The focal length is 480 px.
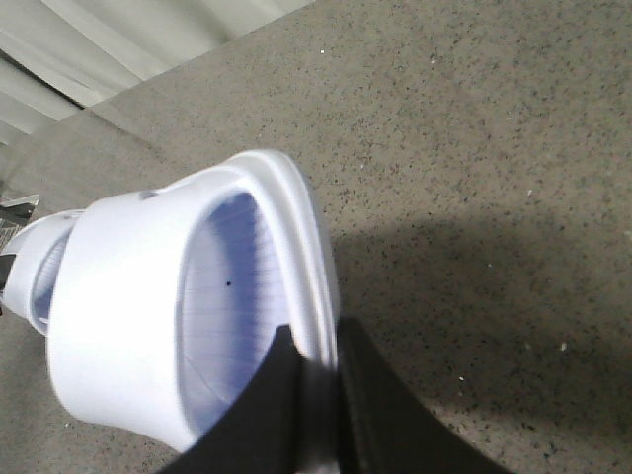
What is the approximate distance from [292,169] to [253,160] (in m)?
0.013

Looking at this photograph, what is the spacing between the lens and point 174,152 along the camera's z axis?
0.594 m

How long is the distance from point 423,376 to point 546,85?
0.191m

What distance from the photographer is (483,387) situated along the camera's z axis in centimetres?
24.4

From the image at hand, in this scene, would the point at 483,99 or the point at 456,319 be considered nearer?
the point at 456,319

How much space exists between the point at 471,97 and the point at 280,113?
205 millimetres

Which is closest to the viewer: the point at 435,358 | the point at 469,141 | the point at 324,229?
the point at 324,229

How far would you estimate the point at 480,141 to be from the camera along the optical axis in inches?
12.27

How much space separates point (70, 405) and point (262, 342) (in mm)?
55

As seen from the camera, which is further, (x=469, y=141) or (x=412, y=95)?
(x=412, y=95)

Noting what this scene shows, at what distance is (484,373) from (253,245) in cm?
16.0

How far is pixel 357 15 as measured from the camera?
46.9 centimetres

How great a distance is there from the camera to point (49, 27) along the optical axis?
694 mm

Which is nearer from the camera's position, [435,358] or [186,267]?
[186,267]

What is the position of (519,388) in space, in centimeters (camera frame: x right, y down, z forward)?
(9.6, 7.7, 23.3)

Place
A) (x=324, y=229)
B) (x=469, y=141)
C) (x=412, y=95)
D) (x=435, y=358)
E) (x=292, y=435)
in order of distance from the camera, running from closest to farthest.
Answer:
(x=292, y=435) → (x=324, y=229) → (x=435, y=358) → (x=469, y=141) → (x=412, y=95)

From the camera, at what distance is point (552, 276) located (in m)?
0.246

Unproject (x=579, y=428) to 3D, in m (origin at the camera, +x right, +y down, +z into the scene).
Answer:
(0.112, 0.087, 0.211)

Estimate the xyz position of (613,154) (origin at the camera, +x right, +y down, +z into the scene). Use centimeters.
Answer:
(15.3, -3.8, 25.5)

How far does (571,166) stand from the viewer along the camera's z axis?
0.266 m

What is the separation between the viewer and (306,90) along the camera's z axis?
46.7 centimetres

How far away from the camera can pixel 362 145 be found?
1.247 feet

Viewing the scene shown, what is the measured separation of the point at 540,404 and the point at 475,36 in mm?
258
